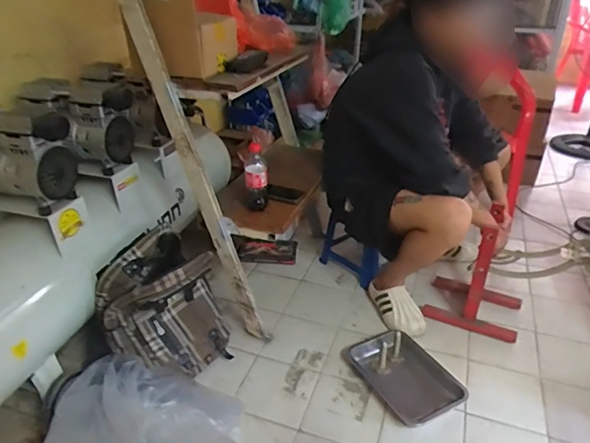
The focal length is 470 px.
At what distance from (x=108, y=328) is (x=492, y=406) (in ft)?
3.29

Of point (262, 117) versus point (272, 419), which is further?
point (262, 117)

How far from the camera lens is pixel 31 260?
1.04 meters

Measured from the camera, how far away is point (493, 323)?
1.46 meters

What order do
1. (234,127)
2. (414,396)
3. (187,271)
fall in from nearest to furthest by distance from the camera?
(187,271), (414,396), (234,127)

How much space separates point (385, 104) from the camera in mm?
1269

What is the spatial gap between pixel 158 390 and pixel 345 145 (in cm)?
82.3

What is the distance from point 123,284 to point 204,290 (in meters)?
0.26

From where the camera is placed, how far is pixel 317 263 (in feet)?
5.80

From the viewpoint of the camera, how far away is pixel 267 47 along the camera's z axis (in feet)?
4.65

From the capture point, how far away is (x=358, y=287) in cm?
160.9

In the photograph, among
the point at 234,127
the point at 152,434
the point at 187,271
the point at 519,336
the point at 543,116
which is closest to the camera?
the point at 152,434

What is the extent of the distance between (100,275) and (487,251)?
1.03 m

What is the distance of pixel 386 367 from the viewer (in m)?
1.33

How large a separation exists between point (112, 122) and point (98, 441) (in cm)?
70.1

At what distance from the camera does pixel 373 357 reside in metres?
1.35

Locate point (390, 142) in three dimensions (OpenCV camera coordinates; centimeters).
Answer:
(26.4, -21.7, 128.0)

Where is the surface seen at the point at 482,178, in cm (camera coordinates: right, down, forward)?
(59.6, -13.8, 148.1)

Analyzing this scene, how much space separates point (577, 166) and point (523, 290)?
1.19 m

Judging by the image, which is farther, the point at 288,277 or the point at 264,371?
the point at 288,277

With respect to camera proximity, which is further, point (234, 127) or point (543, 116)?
point (234, 127)

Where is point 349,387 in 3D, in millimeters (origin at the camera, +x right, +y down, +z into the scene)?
(149, 453, 1275)

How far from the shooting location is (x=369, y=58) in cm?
132.2
